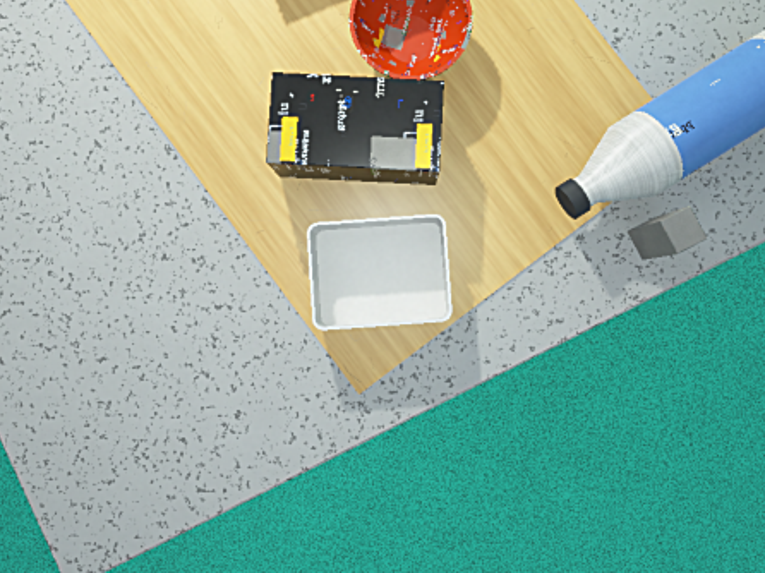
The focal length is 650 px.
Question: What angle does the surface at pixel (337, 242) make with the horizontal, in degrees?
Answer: 0

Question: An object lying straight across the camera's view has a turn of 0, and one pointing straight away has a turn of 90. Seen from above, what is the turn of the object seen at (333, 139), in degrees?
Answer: 3

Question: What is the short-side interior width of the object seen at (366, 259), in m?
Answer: 0.080

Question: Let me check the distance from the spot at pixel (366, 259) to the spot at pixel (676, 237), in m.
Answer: 0.240

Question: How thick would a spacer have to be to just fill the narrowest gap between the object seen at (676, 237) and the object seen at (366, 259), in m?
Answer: 0.154

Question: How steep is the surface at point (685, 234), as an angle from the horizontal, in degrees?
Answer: 0

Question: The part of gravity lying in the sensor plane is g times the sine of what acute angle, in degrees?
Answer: 2

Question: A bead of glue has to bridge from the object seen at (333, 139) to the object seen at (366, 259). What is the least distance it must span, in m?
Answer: 0.030

